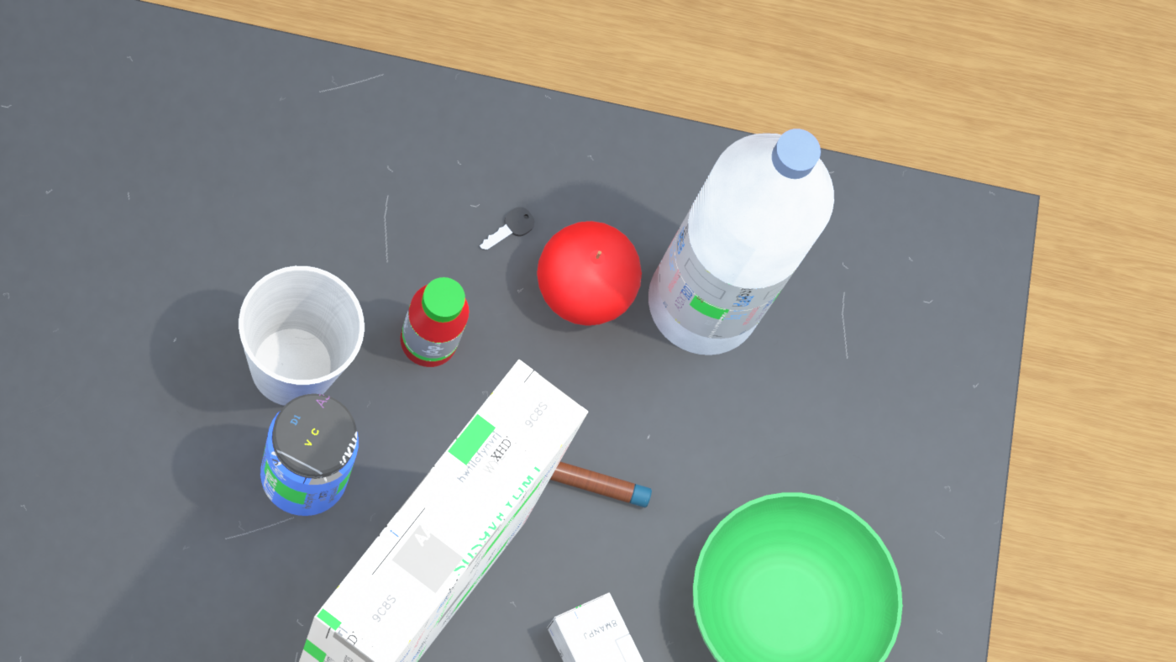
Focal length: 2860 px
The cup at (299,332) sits 2.14 meters from the camera.
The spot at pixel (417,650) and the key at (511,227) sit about 0.38 meters from each other.
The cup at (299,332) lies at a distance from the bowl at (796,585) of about 0.42 meters.
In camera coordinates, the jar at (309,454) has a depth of 2.00 meters.
